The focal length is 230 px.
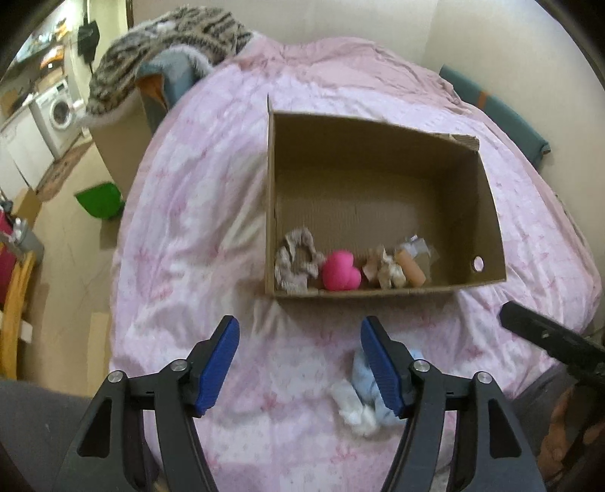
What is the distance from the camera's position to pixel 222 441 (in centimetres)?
16.7

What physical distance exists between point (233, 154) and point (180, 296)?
10.50 inches

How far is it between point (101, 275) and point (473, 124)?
1.755 meters

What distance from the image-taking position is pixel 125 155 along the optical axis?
59.5 centimetres

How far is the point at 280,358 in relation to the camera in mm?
225

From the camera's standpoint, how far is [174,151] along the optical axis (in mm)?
314

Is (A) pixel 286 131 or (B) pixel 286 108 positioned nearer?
(A) pixel 286 131

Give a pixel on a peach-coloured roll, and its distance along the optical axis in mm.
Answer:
(411, 267), 254 mm

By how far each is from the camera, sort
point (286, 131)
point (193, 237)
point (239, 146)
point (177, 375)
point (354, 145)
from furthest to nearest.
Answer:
point (239, 146)
point (193, 237)
point (354, 145)
point (286, 131)
point (177, 375)

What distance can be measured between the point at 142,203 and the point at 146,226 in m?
0.039

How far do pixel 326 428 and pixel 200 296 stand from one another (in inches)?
7.60

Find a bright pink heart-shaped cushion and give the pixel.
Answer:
(340, 271)

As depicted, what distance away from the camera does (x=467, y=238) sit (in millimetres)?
275

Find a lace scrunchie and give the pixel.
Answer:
[297,260]

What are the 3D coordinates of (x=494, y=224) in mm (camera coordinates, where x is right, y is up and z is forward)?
(249, 42, 219)

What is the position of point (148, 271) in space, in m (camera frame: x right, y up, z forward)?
(-0.203, -0.019, 0.263)

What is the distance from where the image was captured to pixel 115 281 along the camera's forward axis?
0.241 meters

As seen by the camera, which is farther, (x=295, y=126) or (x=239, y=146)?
(x=239, y=146)

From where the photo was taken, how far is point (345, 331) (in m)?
0.246

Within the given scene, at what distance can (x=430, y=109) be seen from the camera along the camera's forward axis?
720 mm
